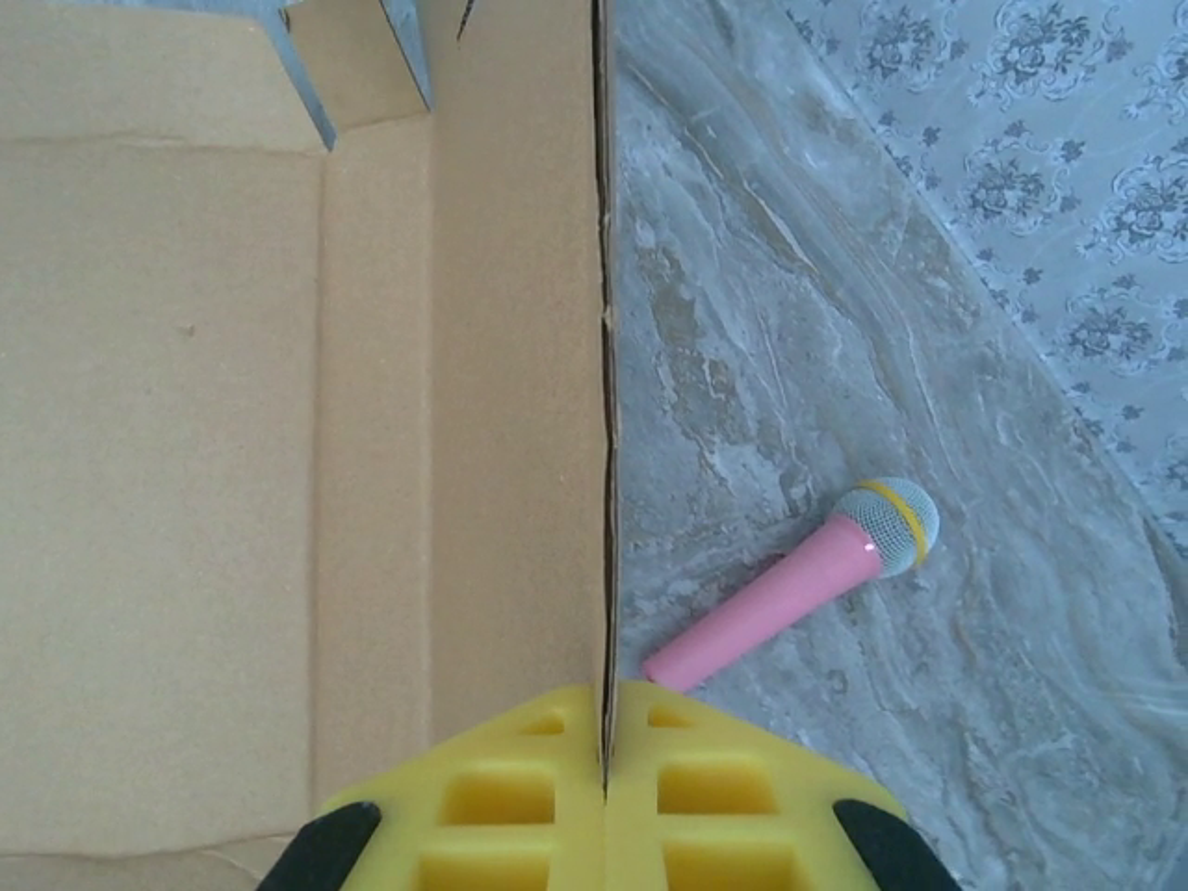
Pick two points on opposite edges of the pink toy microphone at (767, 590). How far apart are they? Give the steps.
Actual size ≈ 16.3 cm
Edges: (654, 653), (930, 500)
Size in the image = √((930 - 654)² + (653 - 500)²) = 316 px
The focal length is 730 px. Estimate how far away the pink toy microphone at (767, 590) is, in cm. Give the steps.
Distance = focal length · actual size / size in the image = 730 · 16.3 / 316 = 37.7 cm
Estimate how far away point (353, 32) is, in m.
0.263
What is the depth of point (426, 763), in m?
0.071
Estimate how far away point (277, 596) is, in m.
0.270
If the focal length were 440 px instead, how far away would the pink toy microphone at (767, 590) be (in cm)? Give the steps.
Distance = focal length · actual size / size in the image = 440 · 16.3 / 316 = 22.7 cm
